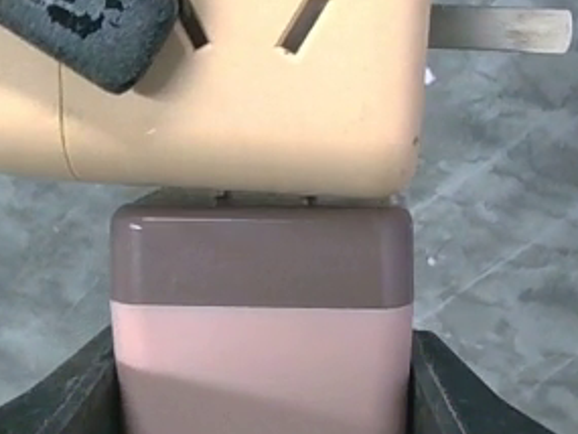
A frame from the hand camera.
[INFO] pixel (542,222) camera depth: 265 millimetres
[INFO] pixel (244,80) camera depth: 101 millimetres
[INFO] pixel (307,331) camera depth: 116 millimetres
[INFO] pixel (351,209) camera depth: 115 millimetres
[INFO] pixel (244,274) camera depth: 115 millimetres
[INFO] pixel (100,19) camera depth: 96 millimetres
